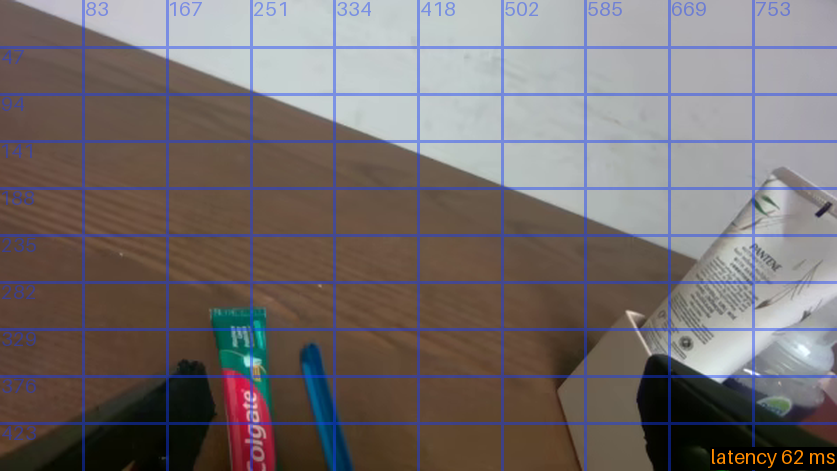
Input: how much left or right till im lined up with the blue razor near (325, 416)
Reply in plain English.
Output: From here, 5.3 centimeters to the left.
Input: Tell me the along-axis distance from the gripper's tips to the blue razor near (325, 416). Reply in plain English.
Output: The blue razor near (325, 416) is 11.0 centimeters ahead.
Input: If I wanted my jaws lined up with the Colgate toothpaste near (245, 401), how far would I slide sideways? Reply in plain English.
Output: I'd say 8.8 centimeters to the left.
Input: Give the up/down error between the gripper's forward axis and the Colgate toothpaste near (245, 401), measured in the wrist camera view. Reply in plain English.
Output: 11.3 centimeters down in the tool frame.
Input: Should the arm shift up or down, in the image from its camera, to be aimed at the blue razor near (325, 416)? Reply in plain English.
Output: Nudge it down.
